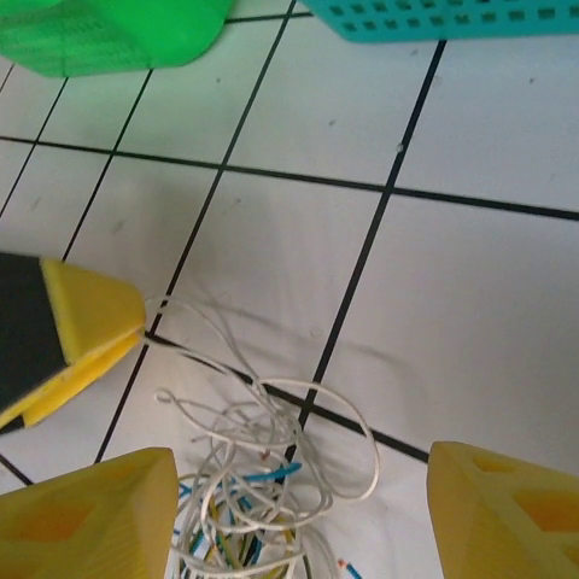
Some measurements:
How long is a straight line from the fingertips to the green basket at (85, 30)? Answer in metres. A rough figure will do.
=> 0.29 m
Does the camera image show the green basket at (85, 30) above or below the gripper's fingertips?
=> above
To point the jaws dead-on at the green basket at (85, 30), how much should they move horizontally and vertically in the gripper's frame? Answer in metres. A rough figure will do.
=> 0.12 m left, then 0.09 m up
